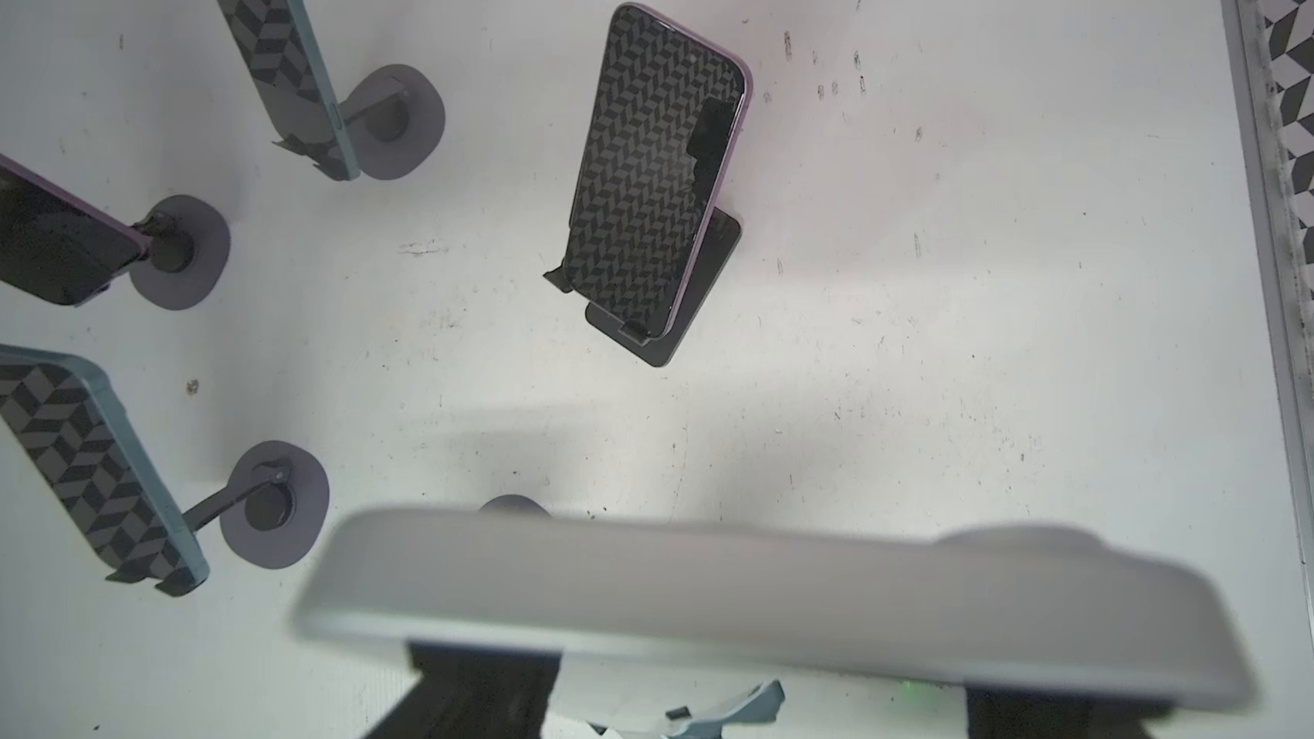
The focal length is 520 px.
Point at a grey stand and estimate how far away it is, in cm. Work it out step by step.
Position in the image: (391, 110)
Opposite edges: (366, 77), (419, 164)
Span in pixels = √((419 − 366)² + (164 − 77)²) = 102 px
Physical span ≈ 8.0 cm
Depth = focal length × physical span / span in pixels = 520 × 8.0 / 102 = 40.8 cm
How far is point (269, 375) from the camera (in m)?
0.400
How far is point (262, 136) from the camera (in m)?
0.423
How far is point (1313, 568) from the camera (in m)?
0.339
